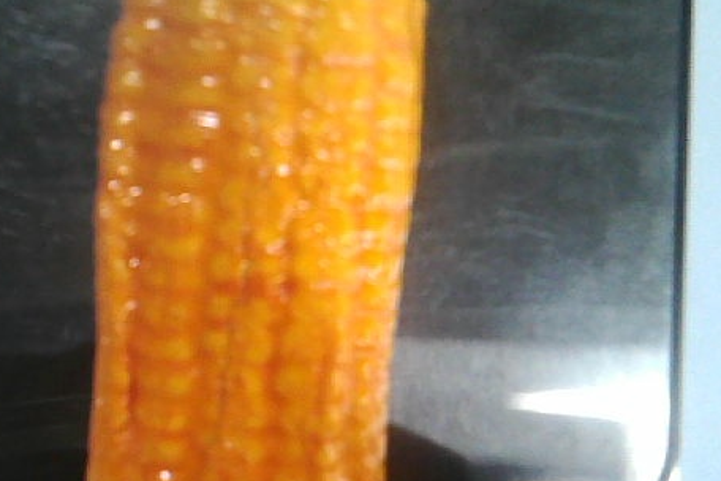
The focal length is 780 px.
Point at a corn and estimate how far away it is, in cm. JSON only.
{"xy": [260, 121], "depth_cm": 8.9}
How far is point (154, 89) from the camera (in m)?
0.092
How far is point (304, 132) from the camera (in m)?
0.089
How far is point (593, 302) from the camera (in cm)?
12.5
